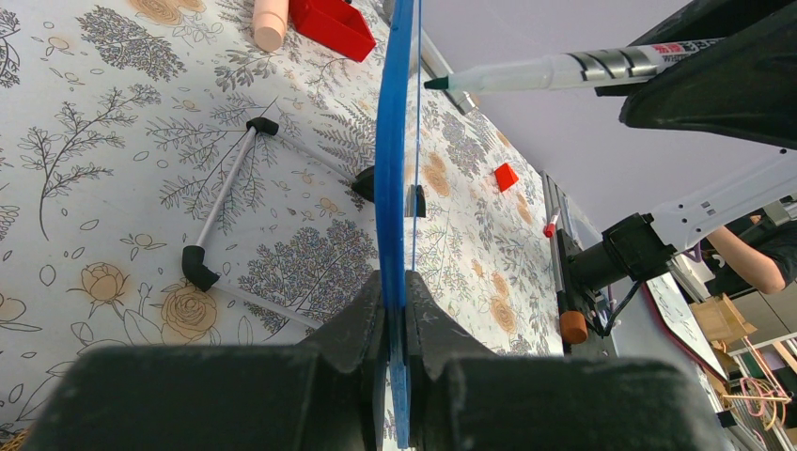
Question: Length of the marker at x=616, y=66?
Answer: 0.08 metres.

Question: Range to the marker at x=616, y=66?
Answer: 0.11 metres.

